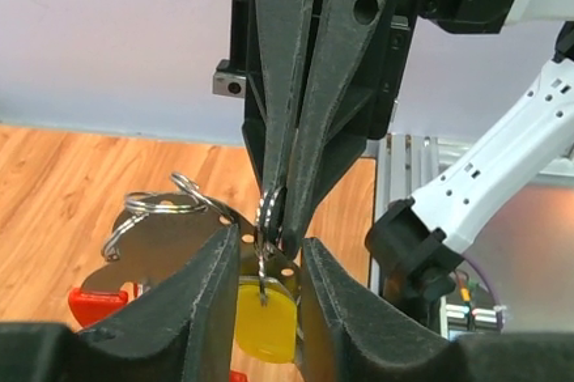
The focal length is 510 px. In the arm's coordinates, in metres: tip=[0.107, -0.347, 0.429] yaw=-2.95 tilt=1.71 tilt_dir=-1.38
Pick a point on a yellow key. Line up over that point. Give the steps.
Yellow key: at (266, 326)
Going straight down, the gripper lands at: (268, 274)
Gap right in the image ≈ -0.002 m
Gap up in the image ≈ -0.010 m
Image right, in the arm's axes = (cos(yaw), sin(yaw)) = (cos(-2.95), sin(-2.95)) = (-0.982, -0.190)
Image up, in the arm's axes = (-sin(yaw), cos(yaw)) = (0.190, -0.982)
Move = gap right × image right + gap up × image up = -0.002 × (-0.982, -0.190) + (-0.010) × (0.190, -0.982) = (0.000, 0.010) m
Goal = tip + move = (0.107, -0.347) + (0.000, 0.010) = (0.107, -0.337) m
Length of the move = √(0.000² + 0.010²) = 0.010 m
Lined up before moving (within 0.02 m)? 0.010 < 0.02, so yes
